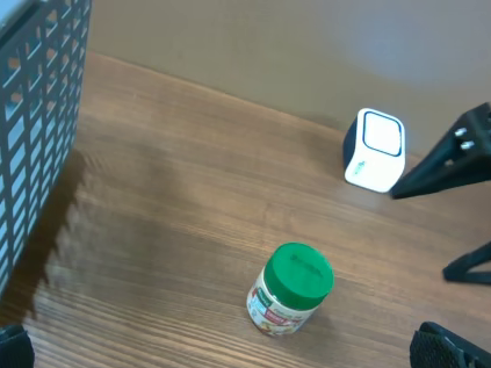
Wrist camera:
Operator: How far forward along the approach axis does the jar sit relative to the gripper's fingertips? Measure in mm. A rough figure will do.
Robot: 217mm
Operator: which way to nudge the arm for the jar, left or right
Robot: right
